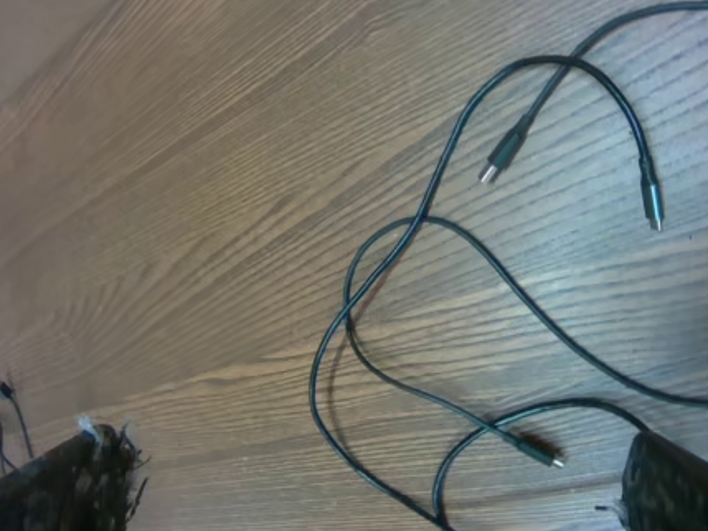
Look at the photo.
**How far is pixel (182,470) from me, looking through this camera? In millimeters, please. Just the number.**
545

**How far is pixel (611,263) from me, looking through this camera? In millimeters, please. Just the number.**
317

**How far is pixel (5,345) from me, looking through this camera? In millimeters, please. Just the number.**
704

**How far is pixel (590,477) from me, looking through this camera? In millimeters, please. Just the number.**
335

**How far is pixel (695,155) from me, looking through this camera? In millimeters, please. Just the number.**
288

